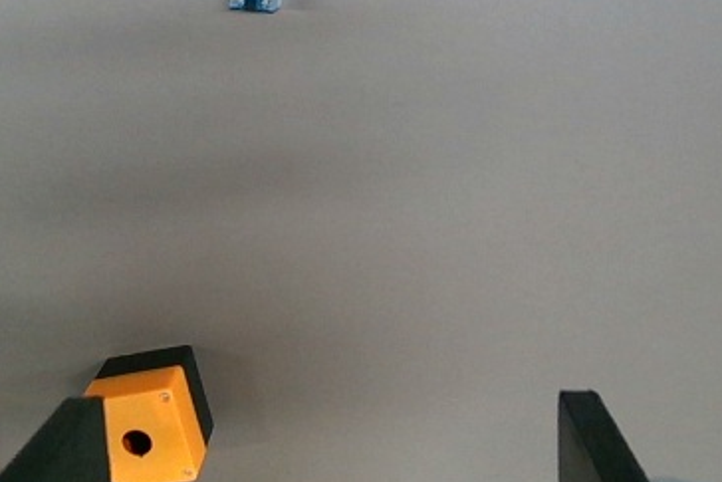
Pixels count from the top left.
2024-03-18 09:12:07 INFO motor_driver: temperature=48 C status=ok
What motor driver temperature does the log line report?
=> The log line reports a temperature of 48 C.
In which direction and by how much should the end effector translate sideways to align with the point seen at (151, 425)?
=> 0.153m to the left
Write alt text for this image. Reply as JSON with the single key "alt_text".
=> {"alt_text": "An orange and black box with a round hole on a plain grey surface, with dark gripper fingers at the bottom edge and a bit of something blue at the top."}
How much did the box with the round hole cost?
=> Can't tell from the photo.
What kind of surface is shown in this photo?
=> It is a plain, smooth grey surface.
